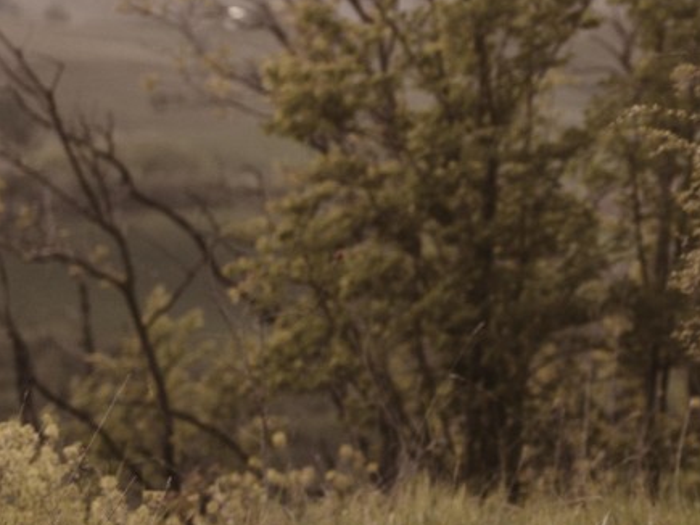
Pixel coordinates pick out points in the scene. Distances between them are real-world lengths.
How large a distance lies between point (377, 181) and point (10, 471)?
5411 mm

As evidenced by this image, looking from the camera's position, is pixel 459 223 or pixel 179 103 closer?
pixel 459 223

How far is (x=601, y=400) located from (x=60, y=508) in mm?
6339

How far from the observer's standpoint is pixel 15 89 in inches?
611

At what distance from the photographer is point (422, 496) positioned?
557 cm

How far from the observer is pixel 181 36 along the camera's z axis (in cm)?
1559

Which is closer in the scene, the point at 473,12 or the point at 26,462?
the point at 26,462

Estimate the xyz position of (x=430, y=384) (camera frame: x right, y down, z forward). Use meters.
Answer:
(0.58, 0.86, 10.60)

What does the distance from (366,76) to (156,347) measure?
530 inches

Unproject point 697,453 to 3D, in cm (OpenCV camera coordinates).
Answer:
(239, 132, 1002)

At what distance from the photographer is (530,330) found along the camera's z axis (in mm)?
10370

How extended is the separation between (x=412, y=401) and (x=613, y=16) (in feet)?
10.7

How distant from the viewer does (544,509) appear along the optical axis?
18.2ft

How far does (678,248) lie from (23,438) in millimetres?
5916

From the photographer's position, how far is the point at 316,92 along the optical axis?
10.2 m

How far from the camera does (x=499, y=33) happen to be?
34.6 feet

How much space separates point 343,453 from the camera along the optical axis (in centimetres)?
1019

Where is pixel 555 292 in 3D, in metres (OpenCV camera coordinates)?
(1.46, 0.22, 10.39)

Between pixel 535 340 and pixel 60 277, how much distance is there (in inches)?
2451

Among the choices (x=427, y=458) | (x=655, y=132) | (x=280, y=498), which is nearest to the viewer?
(x=655, y=132)

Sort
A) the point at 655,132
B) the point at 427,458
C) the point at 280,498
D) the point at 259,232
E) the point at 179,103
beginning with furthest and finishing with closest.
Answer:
the point at 179,103 > the point at 259,232 > the point at 427,458 > the point at 280,498 > the point at 655,132

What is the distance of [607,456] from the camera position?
10350 millimetres

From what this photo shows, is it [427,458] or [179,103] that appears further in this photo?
[179,103]
